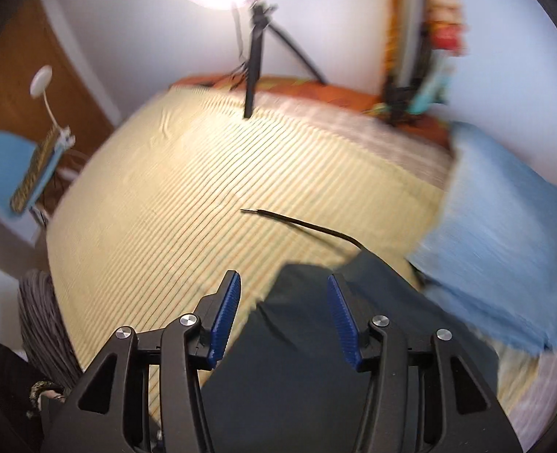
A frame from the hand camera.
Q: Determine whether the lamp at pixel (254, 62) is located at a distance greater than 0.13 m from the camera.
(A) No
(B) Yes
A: (B) Yes
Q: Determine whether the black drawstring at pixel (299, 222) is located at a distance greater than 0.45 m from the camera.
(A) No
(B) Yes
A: (A) No
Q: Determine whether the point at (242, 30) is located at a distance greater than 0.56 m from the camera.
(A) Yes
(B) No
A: (B) No
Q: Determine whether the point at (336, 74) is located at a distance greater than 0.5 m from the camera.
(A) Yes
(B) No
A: (B) No
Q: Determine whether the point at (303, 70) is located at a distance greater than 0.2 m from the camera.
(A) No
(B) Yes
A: (B) Yes
